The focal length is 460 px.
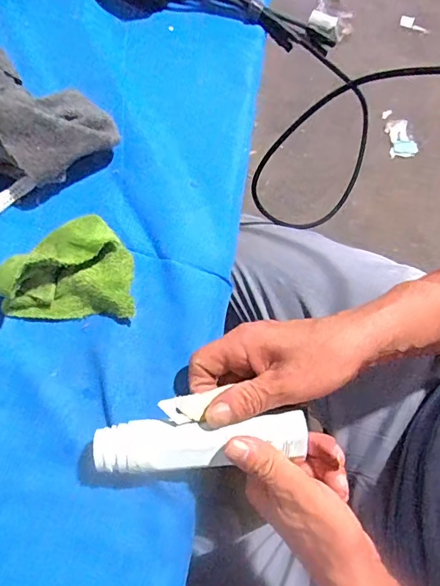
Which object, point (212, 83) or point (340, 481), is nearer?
point (340, 481)

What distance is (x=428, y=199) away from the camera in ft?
3.651

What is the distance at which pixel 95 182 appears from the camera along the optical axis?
1.310ft

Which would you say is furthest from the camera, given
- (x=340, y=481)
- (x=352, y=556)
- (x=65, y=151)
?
(x=65, y=151)

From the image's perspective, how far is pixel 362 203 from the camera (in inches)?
43.88

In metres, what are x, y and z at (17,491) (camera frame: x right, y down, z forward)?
(-0.142, 0.140, 0.314)

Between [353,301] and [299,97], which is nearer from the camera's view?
[353,301]

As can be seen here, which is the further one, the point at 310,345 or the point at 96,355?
the point at 96,355

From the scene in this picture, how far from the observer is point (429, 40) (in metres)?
1.324

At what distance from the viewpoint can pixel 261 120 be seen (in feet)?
3.970

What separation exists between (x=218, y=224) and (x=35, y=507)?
0.252 meters

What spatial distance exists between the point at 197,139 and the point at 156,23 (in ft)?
0.445

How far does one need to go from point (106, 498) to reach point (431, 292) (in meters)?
0.274

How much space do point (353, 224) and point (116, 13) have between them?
2.496ft

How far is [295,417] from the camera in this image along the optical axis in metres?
0.311

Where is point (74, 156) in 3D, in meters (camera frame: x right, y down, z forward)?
(-0.114, -0.106, 0.372)

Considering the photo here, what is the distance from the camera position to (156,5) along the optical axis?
0.459 metres

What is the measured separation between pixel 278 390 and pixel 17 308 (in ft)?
0.683

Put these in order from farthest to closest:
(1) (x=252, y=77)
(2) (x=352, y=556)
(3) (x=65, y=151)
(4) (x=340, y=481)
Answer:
1. (1) (x=252, y=77)
2. (3) (x=65, y=151)
3. (4) (x=340, y=481)
4. (2) (x=352, y=556)

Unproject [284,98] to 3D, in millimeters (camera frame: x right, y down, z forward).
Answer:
(159, -475, 1162)

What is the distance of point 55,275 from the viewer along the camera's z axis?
1.156 feet

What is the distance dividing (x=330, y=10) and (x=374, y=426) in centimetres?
123.9

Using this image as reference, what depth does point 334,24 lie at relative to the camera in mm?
1277
